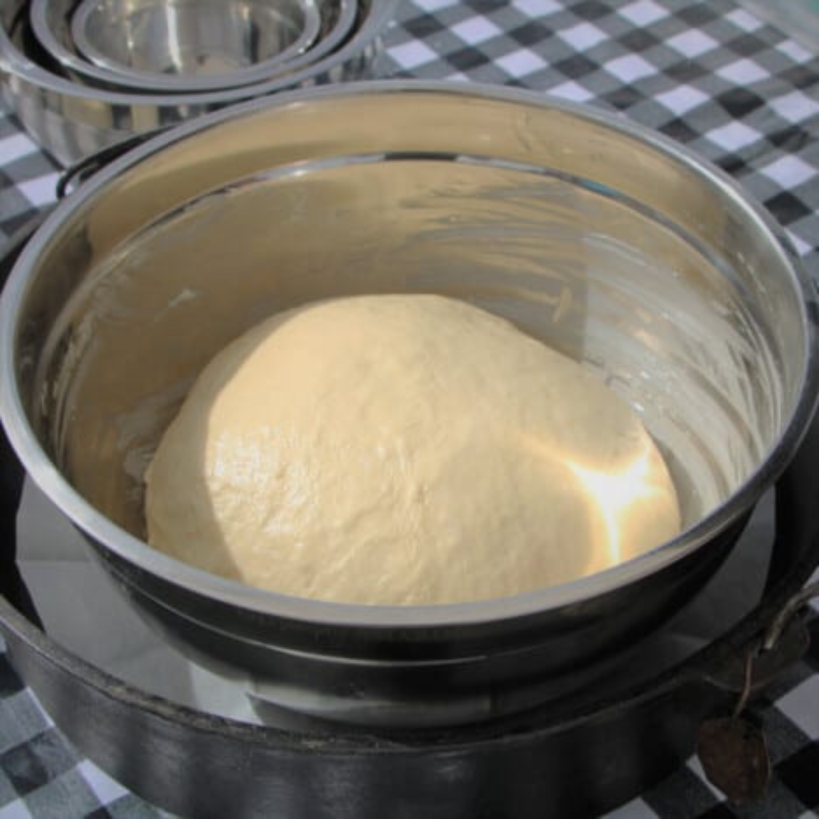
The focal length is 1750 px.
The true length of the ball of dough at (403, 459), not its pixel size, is 7 in.
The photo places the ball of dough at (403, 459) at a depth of 24 in.
